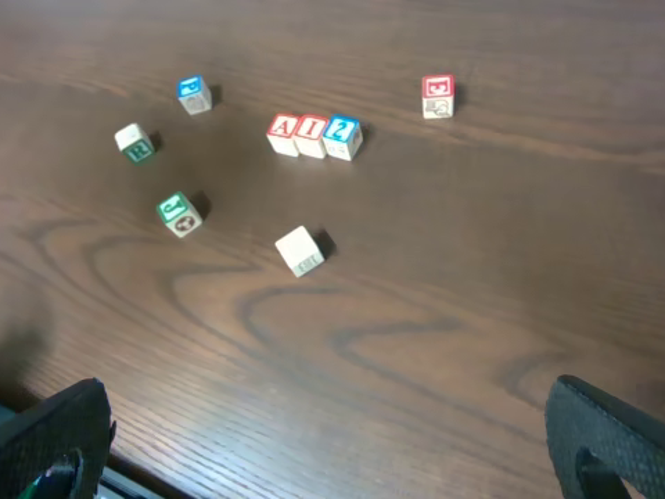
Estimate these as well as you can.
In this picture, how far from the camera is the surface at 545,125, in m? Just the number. 0.439
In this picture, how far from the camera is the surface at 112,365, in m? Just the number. 0.429
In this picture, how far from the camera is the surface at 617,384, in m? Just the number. 0.332
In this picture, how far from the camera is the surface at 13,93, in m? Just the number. 0.661
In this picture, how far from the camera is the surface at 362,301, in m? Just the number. 0.402
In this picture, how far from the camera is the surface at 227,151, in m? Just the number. 0.514
